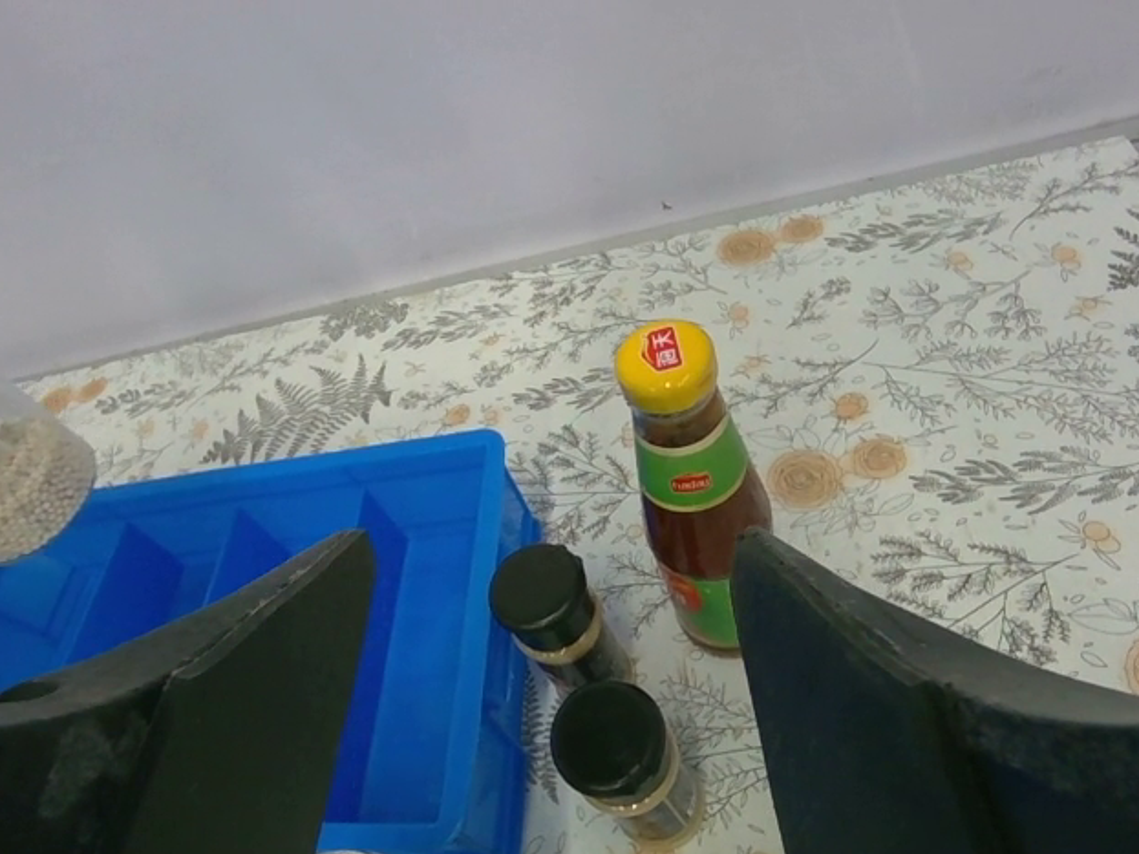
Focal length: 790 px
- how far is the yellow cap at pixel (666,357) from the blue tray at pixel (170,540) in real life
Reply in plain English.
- The distance from the blue tray at pixel (170,540) to the yellow cap at pixel (666,357) is 37.8 centimeters.
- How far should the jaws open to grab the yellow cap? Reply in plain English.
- Side to side, the width of the yellow cap is about 3.2 centimeters.
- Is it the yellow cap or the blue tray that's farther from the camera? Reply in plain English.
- Of the two, the yellow cap and the blue tray, the farther is the blue tray.
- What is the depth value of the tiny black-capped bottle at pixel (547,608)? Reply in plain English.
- From the viewpoint of this photo, the tiny black-capped bottle at pixel (547,608) is 31.1 centimeters away.
